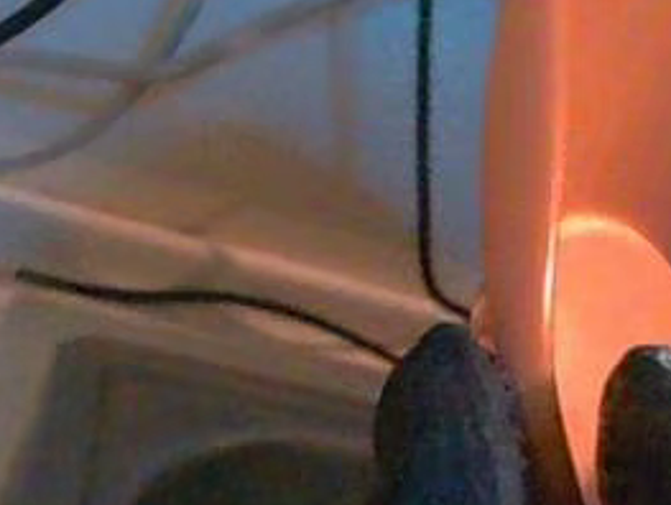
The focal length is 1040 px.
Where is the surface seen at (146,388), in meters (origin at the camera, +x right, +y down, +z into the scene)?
(-0.075, 0.056, 0.422)

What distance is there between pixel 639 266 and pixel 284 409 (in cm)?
25.5

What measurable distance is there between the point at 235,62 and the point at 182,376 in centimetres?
14.8

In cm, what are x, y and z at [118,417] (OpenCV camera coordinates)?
(-8.1, 6.3, 39.4)

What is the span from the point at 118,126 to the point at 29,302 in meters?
0.090

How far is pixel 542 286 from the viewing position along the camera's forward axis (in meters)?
0.097

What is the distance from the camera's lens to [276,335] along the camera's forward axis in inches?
20.09

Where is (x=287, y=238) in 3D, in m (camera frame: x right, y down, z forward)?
(-0.023, -0.006, 0.516)

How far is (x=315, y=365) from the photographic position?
0.495 m

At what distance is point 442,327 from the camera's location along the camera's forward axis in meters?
0.094

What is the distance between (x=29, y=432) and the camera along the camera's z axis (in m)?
0.366

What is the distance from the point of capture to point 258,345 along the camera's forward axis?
49.7 cm

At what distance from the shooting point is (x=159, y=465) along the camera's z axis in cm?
37.4

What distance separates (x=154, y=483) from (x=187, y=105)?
0.639 ft

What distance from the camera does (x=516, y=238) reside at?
10.0 centimetres

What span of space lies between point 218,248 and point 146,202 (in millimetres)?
40

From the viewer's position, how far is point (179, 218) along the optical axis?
508mm

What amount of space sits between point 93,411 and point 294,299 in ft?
0.482
